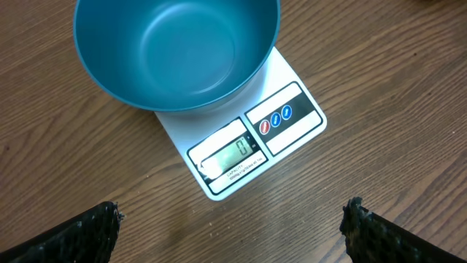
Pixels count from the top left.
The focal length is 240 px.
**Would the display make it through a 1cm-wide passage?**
no

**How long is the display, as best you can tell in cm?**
5.4

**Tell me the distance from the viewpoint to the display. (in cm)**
24.8

